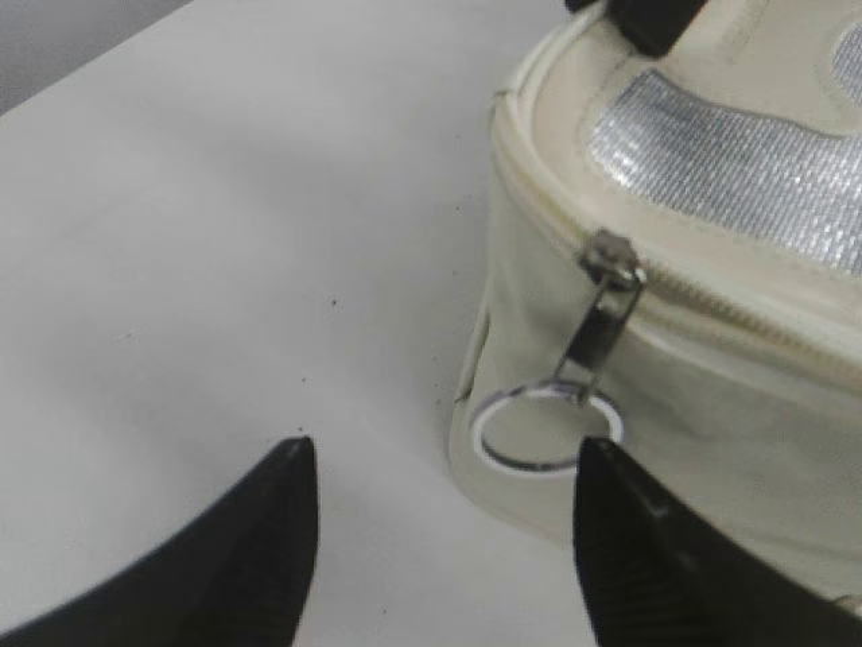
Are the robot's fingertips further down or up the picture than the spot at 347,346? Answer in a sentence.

The robot's fingertips are further down in the picture.

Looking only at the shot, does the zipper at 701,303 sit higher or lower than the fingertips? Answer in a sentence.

The zipper at 701,303 is higher in the shot.

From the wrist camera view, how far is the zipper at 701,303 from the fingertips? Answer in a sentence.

Measured at the fingertips, my distance to the zipper at 701,303 is 5.5 cm.

